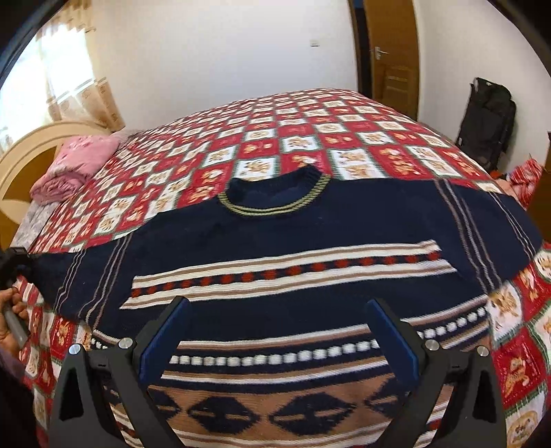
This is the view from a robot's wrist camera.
Question: which one is more distant pixel [412, 163] or pixel [328, 378]
Answer: pixel [412, 163]

Question: which one is more distant pixel [362, 326] or pixel [453, 187]
Answer: pixel [453, 187]

Question: which one is more distant pixel [298, 400] or pixel [105, 280]
Answer: pixel [105, 280]

Question: Give the depth of pixel [325, 390] relative to the camera. Roughly is fine.
Answer: approximately 12 cm

Question: Give me the direct distance from pixel [298, 400] to pixel [412, 163]. Roughly is fine.
Answer: approximately 40 cm

